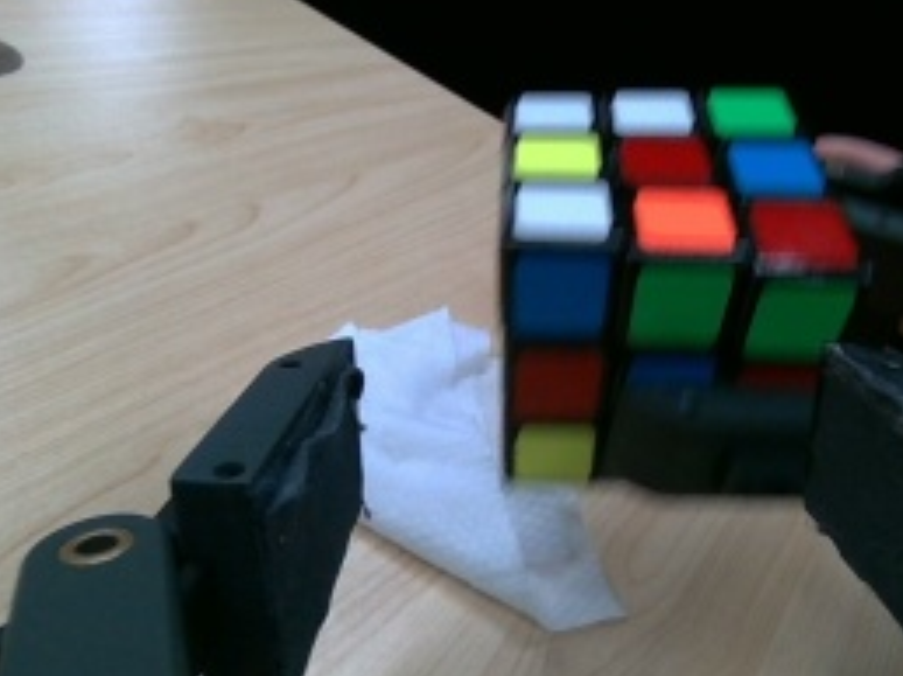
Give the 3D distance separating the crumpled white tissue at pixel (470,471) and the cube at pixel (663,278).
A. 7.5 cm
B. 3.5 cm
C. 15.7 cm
C. 15.7 cm
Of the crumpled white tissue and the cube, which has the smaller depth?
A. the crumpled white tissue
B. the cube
B. the cube
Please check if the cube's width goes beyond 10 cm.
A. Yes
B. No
B. No
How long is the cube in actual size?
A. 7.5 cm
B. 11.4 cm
A. 7.5 cm
